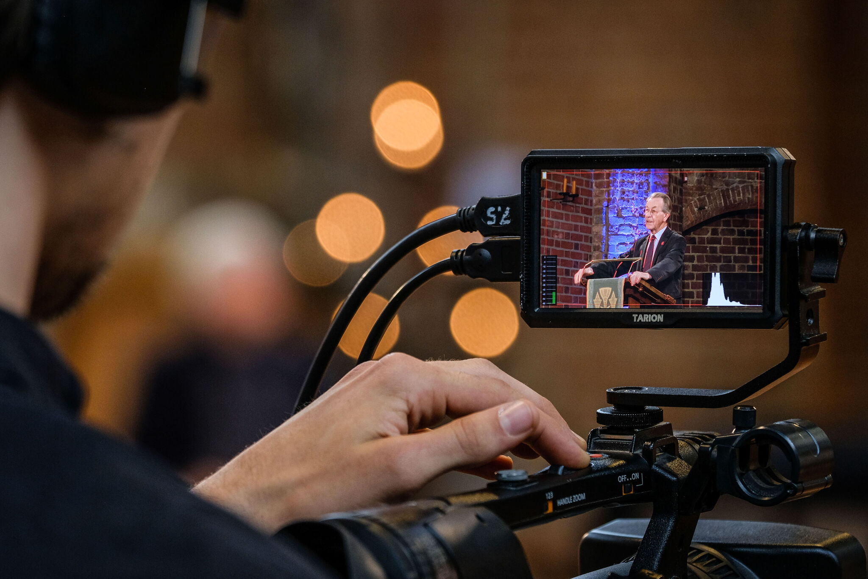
does the cable connector at pixel (490, 259) sit closer to the lens than the spot at pixel (49, 231) does No.
How much farther from the viewer is the camera monitor at pixel (655, 238) than the spot at pixel (362, 426)? Approximately 95 millimeters.
How far is the black cable at pixel (366, 289) from me, looking through this camera? Approximately 716 millimeters.
Straight-line distance, the camera monitor at pixel (655, 238) to the black cable at pixel (366, 289)? Approximately 168 millimeters.
Which is farther away in this picture, the spot at pixel (688, 447) or the spot at pixel (101, 30)? The spot at pixel (688, 447).
how far away is the cable connector at pixel (490, 259) from the spot at pixel (101, 30) Approximately 290 millimeters.
